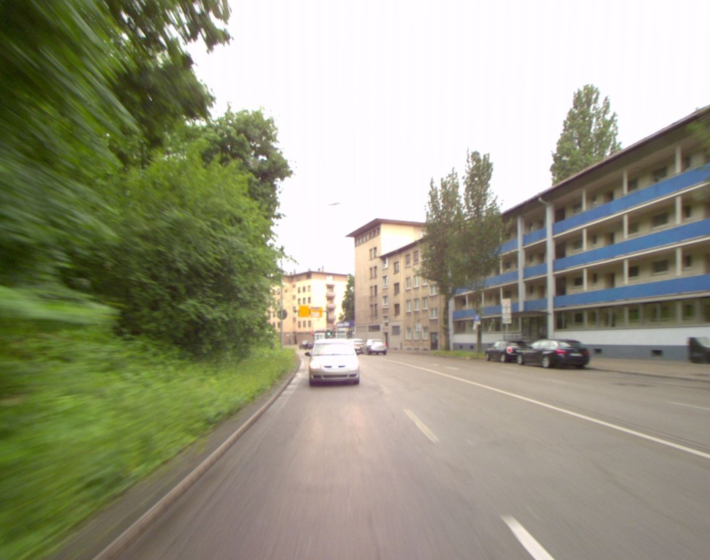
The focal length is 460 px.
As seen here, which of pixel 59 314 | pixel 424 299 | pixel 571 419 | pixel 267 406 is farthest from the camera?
pixel 424 299

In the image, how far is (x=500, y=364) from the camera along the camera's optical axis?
87.6 feet

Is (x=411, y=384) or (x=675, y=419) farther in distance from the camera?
(x=411, y=384)

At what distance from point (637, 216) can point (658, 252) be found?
3.69m

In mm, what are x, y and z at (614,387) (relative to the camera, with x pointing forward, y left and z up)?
(14472, -8239, -3467)

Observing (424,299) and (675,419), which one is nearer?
(675,419)

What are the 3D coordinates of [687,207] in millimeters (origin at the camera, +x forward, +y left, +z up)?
(25566, -17640, 3669)

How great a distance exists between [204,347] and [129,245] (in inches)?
176

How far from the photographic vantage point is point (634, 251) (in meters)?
27.0

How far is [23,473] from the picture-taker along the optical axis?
8.74 ft

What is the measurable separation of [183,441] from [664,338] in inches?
1028

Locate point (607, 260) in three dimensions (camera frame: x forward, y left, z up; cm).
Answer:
(3084, -1645, 110)

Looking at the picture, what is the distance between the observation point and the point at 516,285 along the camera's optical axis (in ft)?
134

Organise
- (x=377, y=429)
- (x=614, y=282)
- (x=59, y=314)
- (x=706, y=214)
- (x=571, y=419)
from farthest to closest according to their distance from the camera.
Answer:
(x=614, y=282)
(x=706, y=214)
(x=571, y=419)
(x=377, y=429)
(x=59, y=314)

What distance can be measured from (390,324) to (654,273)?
126ft

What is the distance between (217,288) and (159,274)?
1801 millimetres

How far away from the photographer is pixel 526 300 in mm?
37482

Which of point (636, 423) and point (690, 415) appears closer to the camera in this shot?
point (636, 423)

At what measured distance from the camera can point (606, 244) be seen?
3101 cm

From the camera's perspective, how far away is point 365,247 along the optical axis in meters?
72.5

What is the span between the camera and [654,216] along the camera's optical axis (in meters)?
27.6

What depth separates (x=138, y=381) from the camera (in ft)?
29.6

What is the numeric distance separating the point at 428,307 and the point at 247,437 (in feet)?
156
